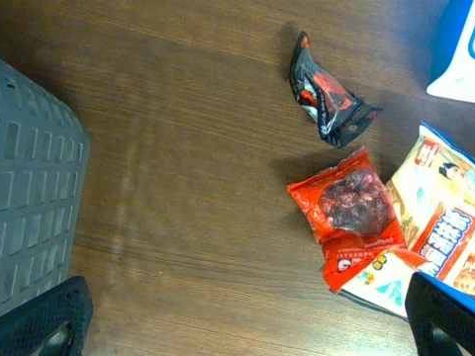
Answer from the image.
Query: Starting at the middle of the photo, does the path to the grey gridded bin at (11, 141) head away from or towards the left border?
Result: Towards.
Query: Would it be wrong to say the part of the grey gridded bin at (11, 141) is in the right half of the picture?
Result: Yes.
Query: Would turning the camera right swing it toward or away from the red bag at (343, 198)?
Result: Toward.
